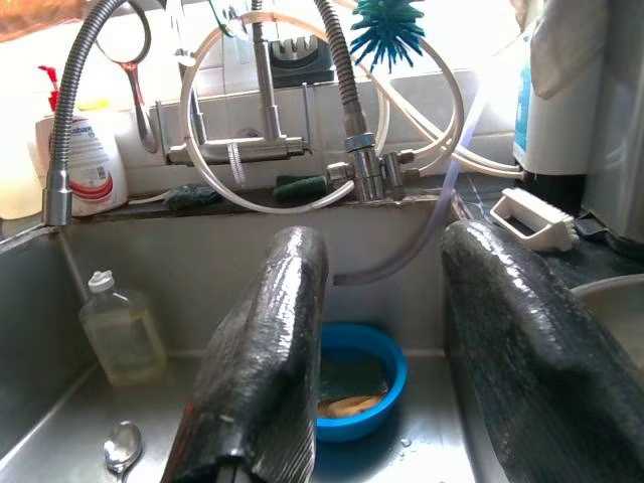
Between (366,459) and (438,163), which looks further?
(366,459)

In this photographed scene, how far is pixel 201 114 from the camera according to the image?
488 mm

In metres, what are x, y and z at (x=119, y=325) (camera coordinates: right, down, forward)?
(-0.268, 0.119, 0.518)

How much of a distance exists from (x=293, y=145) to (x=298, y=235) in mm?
404

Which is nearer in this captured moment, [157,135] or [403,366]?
[403,366]

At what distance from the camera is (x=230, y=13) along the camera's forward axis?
43.2cm

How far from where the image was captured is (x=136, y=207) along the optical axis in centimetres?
54.1

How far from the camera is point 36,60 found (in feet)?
1.869

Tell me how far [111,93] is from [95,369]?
1.334 ft

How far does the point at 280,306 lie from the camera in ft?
0.208

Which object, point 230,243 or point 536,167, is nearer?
point 536,167

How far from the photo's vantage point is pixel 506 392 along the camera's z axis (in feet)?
0.212

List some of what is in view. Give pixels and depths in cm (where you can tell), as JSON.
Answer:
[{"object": "blue bowl", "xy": [356, 387], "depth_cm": 46.0}, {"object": "clear bottle", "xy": [120, 331]}]

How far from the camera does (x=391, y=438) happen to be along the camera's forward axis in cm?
41.5

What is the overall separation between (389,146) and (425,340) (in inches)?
10.13

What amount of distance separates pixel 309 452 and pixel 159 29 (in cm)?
57.6

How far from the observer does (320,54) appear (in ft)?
1.579

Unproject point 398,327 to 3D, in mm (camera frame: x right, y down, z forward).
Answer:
(103, 122, 523)
